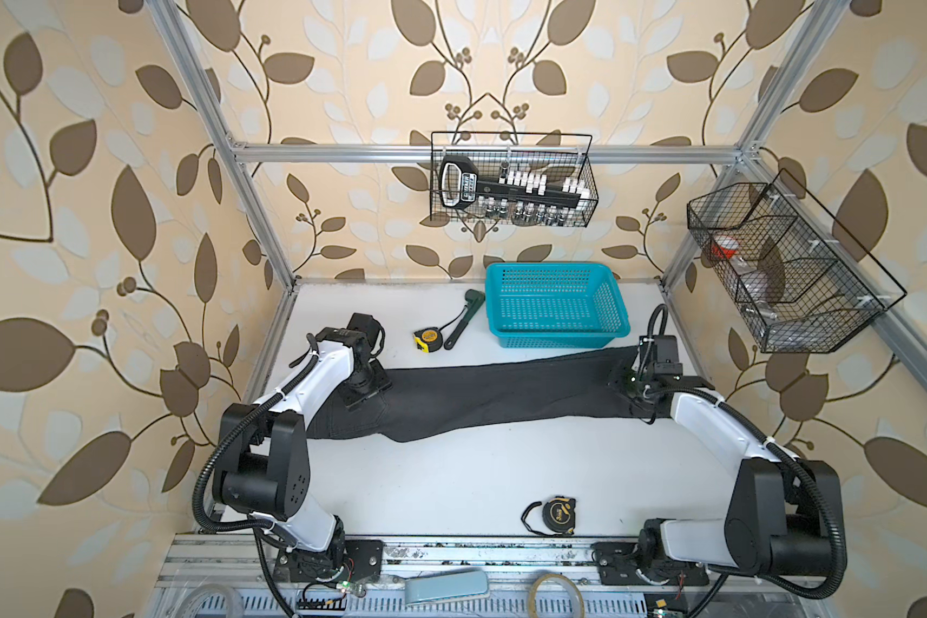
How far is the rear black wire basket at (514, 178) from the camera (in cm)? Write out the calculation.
Real size: about 21.4 cm
Edges: (514, 132), (514, 224)
Size in the image = 224 - 132 = 92 px
Focal length: about 400 px
Distance = focal length * real size / size in the image = 400 * 21.4 / 92 = 93.0 cm
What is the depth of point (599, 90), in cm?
84.4
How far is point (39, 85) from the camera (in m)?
0.53
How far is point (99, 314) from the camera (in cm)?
61.4
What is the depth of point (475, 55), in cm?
79.8
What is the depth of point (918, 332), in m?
0.58
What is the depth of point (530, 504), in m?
0.83
